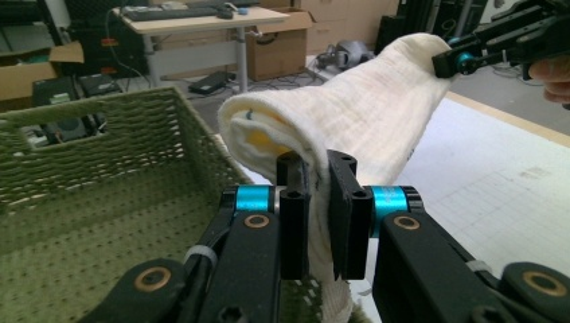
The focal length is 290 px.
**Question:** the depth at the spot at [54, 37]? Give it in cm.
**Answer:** 228.4 centimeters.

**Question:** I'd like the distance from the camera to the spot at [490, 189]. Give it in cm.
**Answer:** 41.6 centimeters.

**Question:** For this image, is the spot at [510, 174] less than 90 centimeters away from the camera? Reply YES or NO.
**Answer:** YES.

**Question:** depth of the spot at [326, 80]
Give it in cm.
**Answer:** 256.3 centimeters.

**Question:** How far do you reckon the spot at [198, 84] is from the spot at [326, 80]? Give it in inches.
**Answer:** 42.6 inches.

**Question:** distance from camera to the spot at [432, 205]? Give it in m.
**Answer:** 0.386 meters.

